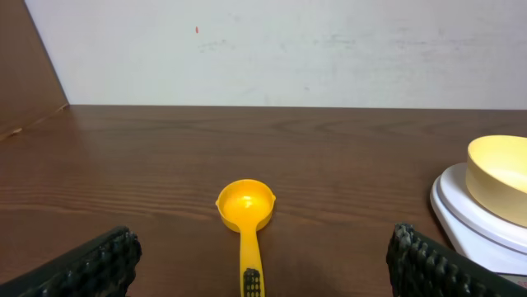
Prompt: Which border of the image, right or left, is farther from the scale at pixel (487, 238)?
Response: Left

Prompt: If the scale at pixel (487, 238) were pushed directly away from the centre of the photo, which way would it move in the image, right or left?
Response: Right

